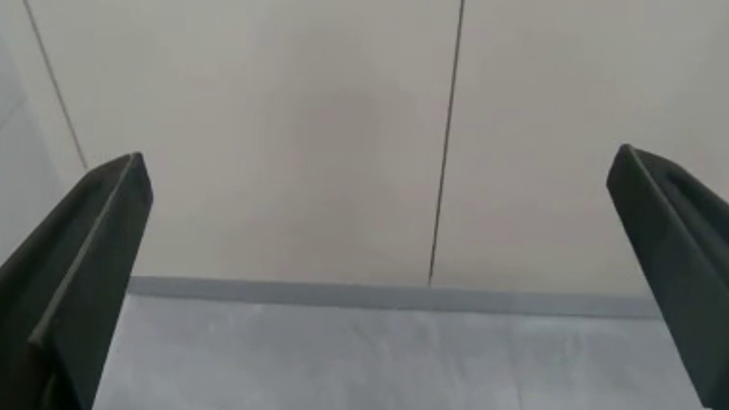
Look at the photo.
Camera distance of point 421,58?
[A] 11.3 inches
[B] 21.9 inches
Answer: [B]
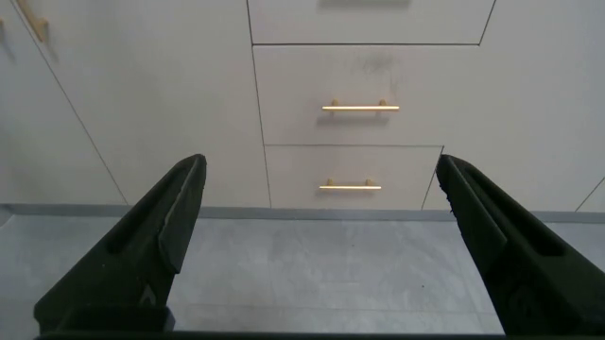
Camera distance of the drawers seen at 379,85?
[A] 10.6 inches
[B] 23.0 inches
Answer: [B]
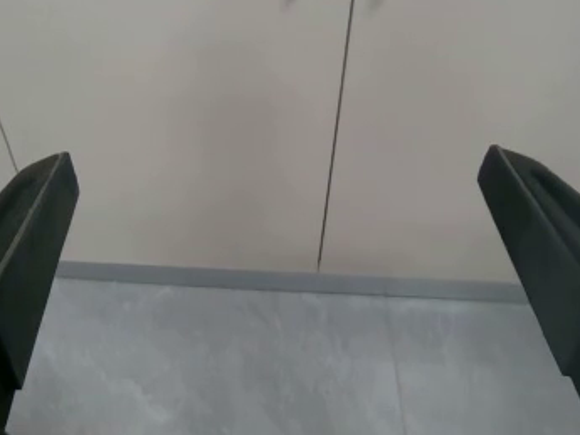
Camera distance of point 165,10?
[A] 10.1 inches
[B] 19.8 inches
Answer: [B]
